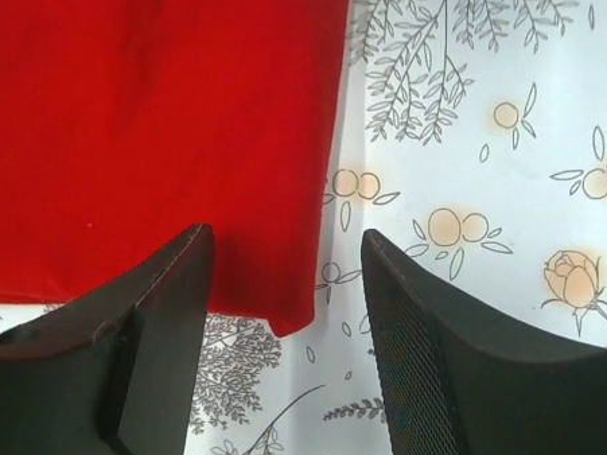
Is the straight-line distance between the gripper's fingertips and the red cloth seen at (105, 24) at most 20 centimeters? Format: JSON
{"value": true}
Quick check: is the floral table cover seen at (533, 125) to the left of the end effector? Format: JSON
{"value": false}
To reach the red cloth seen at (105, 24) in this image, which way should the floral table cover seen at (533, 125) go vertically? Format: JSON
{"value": "up"}
